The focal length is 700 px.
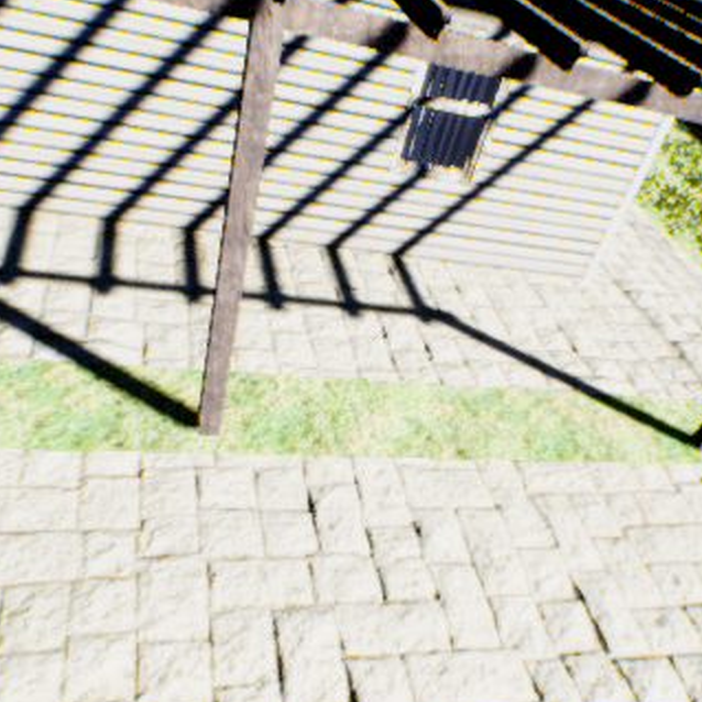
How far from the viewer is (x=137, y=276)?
690 centimetres

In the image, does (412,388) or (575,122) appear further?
(575,122)

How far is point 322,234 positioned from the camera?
8190 millimetres

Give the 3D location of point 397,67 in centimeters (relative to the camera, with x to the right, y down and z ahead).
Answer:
(47, -277, 724)

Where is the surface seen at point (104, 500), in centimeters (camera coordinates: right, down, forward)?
(-164, 101, 466)

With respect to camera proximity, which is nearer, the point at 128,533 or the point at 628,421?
the point at 128,533

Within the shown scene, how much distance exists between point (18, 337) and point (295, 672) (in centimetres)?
356

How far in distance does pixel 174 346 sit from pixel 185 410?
2.67 ft

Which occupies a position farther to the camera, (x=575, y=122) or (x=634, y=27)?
(x=575, y=122)

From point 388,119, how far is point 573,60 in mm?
3784

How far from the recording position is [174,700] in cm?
369

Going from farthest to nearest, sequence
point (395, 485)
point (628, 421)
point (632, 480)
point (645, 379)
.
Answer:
point (645, 379) > point (628, 421) > point (632, 480) > point (395, 485)

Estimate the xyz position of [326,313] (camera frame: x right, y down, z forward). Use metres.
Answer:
(-0.24, -0.35, 7.17)

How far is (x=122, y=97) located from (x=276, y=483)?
4094 millimetres

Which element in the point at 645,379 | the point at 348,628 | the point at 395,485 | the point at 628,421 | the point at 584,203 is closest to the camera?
the point at 348,628

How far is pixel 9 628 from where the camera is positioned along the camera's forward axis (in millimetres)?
3815

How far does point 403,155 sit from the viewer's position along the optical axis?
8233mm

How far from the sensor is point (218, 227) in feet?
25.9

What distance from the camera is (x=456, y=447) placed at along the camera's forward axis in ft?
19.6

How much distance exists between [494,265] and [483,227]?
0.58 meters

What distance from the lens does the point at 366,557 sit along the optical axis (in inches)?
188

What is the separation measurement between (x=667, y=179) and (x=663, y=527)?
1027 centimetres

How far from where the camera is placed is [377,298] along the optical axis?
301 inches
